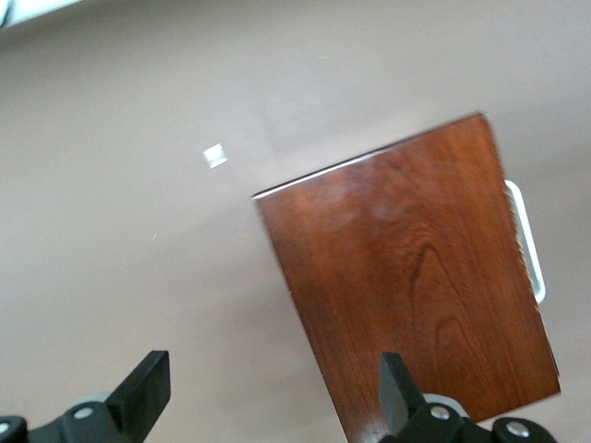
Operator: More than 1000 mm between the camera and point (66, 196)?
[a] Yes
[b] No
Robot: b
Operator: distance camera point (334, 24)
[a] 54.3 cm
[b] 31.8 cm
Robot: a
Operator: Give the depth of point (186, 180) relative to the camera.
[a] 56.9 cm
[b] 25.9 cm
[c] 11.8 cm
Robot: a
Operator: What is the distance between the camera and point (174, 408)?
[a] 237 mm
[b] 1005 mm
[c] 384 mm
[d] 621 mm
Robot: d
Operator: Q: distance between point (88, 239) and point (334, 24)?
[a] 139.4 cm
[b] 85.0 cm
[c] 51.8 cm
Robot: c
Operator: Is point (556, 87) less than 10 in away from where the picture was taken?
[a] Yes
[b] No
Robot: b
